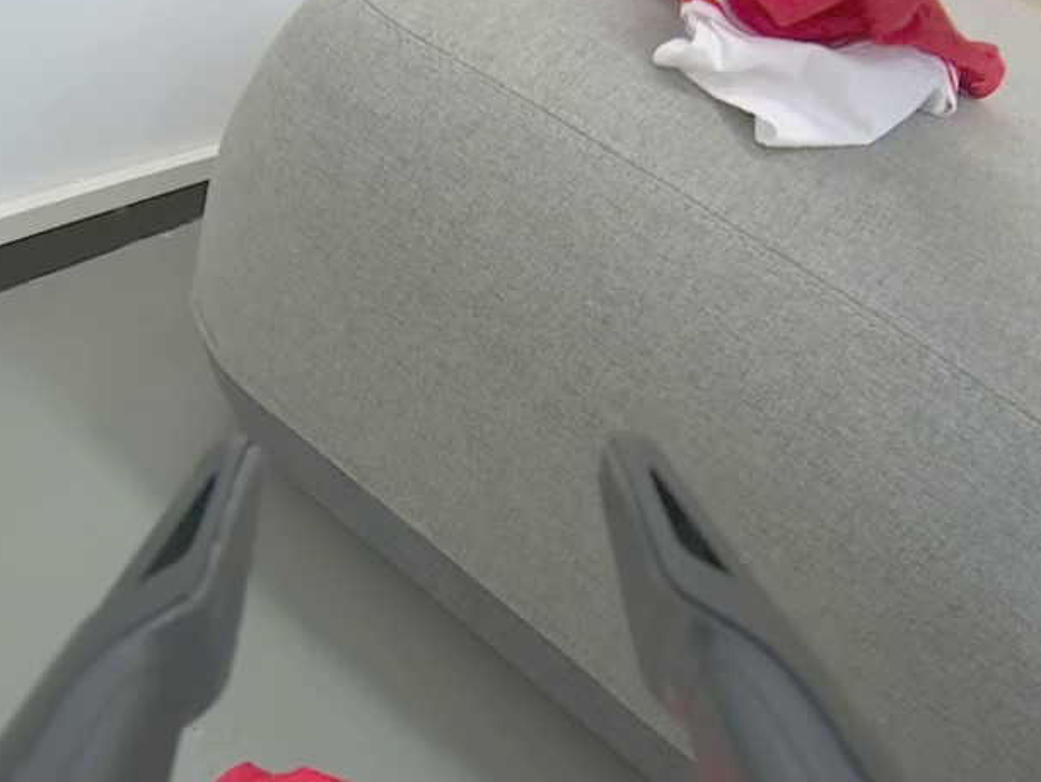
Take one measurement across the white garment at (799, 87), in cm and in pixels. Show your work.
Actual span ≈ 11.7 cm
Edge pixels: (655, 57), (912, 112)
Span in pixels = sqrt((912 - 655)^2 + (112 - 57)^2) = 263 px
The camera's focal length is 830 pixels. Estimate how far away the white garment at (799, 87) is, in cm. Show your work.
Distance from the camera = focal length * actual span / span in pixels = 830 * 11.7 / 263 = 36.9 cm
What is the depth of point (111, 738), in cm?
6.7
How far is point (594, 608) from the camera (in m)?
0.398
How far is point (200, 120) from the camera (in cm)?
70.4
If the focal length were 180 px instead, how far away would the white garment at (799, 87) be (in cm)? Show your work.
Distance from the camera = focal length * actual span / span in pixels = 180 * 11.7 / 263 = 8.0 cm
